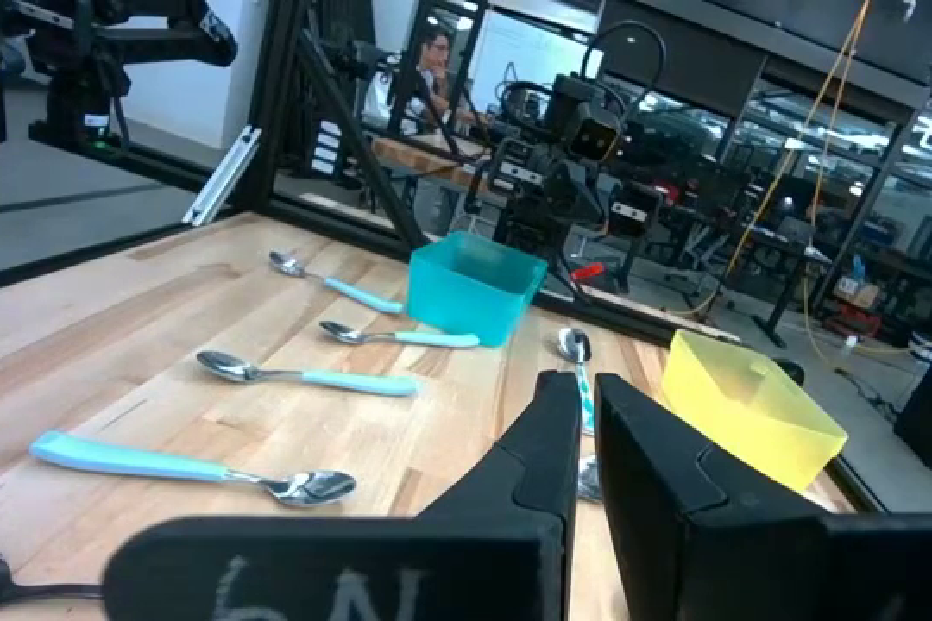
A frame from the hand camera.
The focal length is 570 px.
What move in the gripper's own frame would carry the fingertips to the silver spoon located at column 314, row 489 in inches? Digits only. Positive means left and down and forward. (5.4, 5.9, 6.3)
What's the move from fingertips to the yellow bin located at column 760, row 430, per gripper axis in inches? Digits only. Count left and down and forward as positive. (-6.9, 8.4, 12.6)
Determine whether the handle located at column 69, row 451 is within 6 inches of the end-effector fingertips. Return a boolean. False
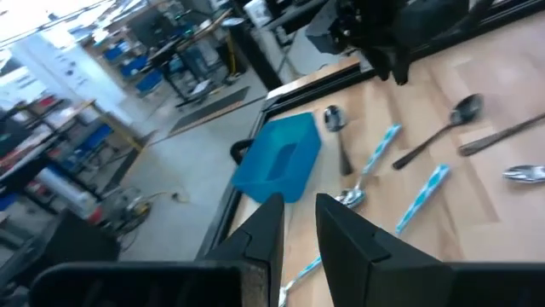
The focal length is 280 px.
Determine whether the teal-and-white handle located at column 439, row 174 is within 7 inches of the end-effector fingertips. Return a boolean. False
